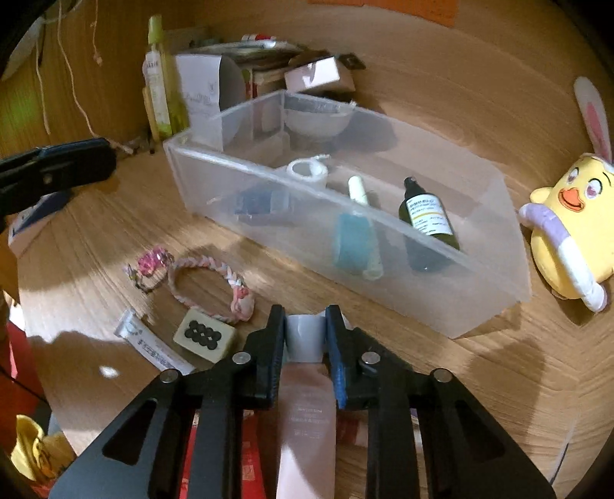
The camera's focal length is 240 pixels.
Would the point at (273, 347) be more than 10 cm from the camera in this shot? No
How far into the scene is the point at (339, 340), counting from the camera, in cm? ~8.7 cm
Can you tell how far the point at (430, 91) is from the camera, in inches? ~8.7 in
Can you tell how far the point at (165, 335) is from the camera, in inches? ~5.3 in
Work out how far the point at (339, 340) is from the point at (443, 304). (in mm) ~77 mm
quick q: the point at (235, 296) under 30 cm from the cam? Yes
